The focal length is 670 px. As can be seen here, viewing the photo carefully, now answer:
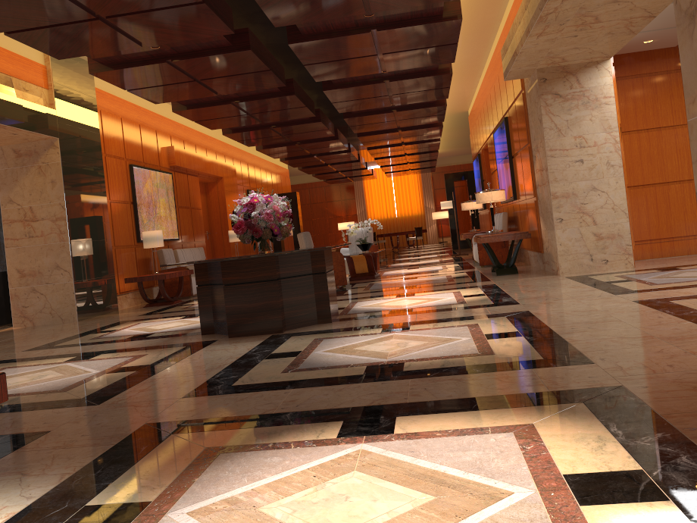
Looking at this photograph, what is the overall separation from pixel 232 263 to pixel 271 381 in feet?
7.68

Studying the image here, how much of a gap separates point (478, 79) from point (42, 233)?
33.9 ft

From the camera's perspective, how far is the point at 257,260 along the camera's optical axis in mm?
6185

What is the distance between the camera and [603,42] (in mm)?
7744

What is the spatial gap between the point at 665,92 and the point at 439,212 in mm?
22581

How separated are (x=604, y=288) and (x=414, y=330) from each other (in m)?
2.53

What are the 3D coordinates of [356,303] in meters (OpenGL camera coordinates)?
(0.10, -0.51, -8.15)

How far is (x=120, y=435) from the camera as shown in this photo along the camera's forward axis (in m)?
3.21

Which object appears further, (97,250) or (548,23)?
(97,250)

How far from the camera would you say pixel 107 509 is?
7.46 ft

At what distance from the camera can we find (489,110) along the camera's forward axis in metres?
14.3

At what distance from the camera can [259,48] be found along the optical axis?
8828mm

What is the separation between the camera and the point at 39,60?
9.69 m

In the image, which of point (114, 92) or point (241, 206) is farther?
point (114, 92)

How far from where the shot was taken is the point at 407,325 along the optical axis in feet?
19.0

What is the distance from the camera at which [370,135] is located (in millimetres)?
16817

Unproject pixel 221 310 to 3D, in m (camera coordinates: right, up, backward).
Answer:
(-1.23, -0.47, -6.52)

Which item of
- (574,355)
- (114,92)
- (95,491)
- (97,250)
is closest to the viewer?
(95,491)

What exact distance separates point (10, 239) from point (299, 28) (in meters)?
5.51

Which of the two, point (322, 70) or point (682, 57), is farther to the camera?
point (322, 70)

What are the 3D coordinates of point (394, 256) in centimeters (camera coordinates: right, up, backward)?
(149, 17, -2182)

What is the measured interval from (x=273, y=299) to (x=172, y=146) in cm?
911

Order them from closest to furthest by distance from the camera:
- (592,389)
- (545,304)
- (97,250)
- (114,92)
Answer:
(592,389)
(545,304)
(97,250)
(114,92)
